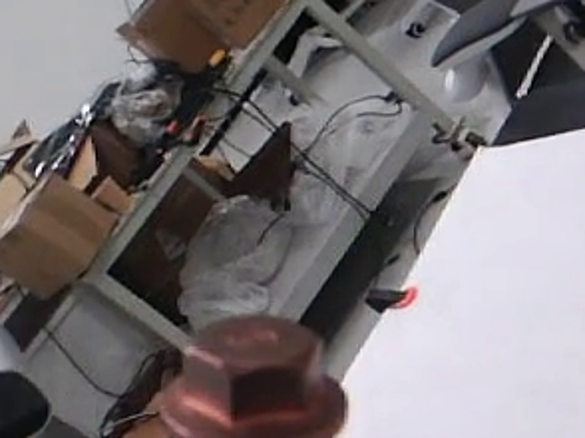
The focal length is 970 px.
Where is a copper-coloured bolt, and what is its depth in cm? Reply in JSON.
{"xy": [251, 387], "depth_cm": 9.6}
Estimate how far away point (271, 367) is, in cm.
9.6
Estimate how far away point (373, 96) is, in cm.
288.2
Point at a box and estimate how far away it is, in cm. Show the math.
Pixel: (48, 241)
Endpoints: (18, 283), (81, 191)
Span in the image = √((81 − 18)² + (283 − 191)²) = 112 px
True span ≈ 26.7 cm
Distance from the camera = focal length × true span / span in the image = 970 × 26.7 / 112 = 231.2 cm
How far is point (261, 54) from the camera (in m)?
2.387
